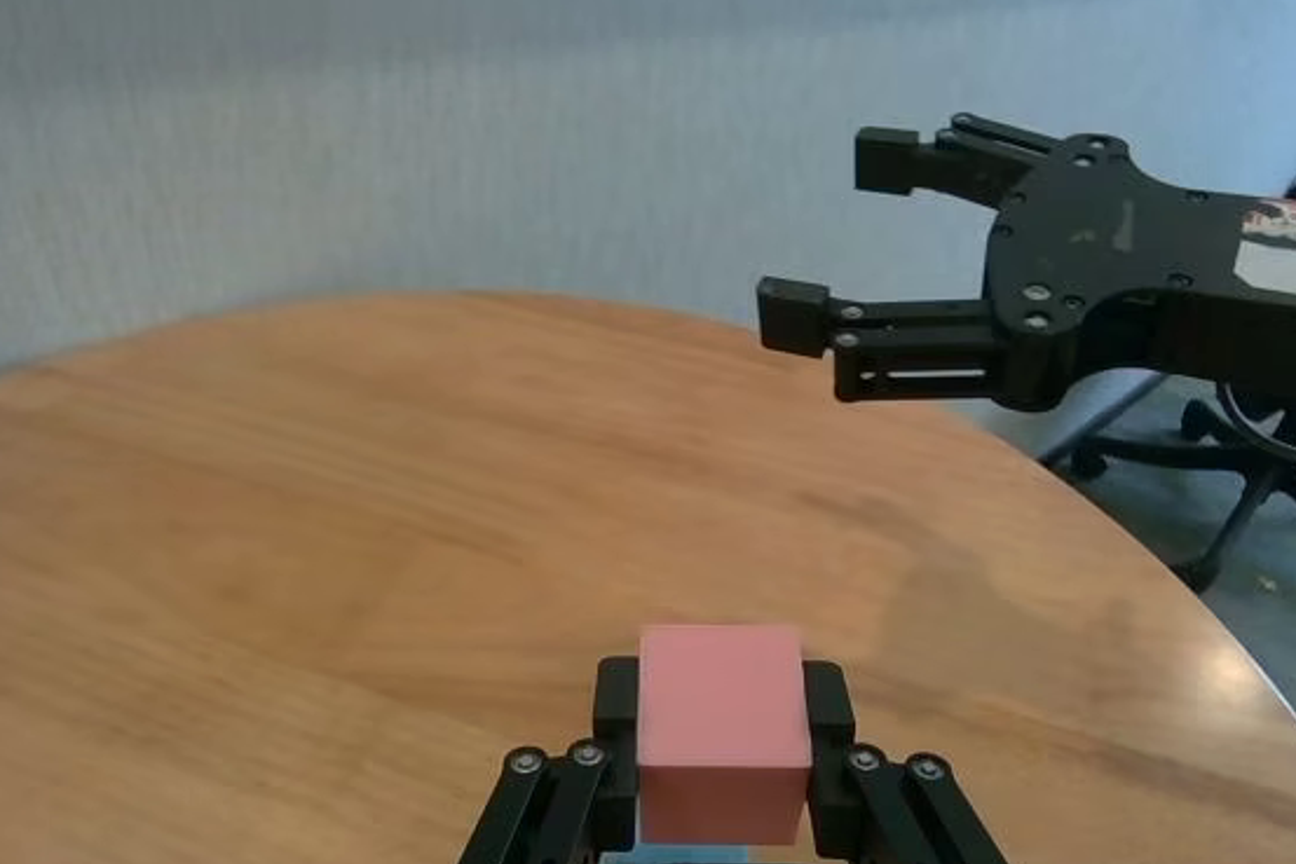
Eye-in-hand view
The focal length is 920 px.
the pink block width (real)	2.9 centimetres.
